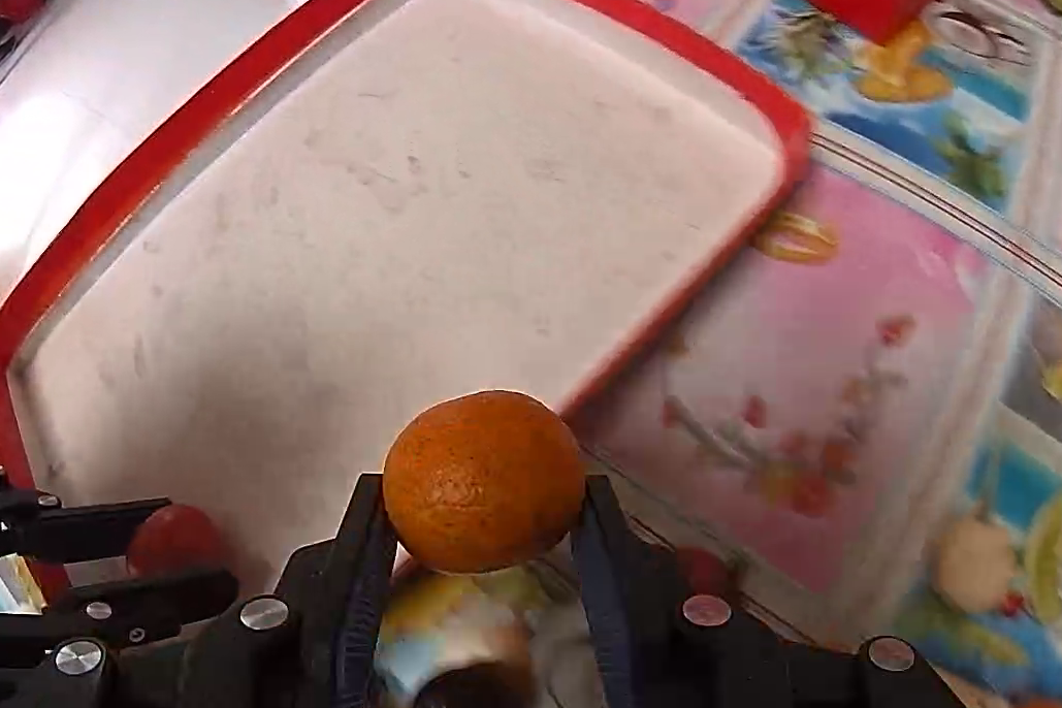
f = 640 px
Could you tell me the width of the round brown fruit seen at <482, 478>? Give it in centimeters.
Approximately 3.6 centimeters
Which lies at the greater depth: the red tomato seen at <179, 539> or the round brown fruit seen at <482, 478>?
The red tomato
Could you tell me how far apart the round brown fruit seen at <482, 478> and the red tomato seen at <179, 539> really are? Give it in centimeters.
Approximately 12.3 centimeters
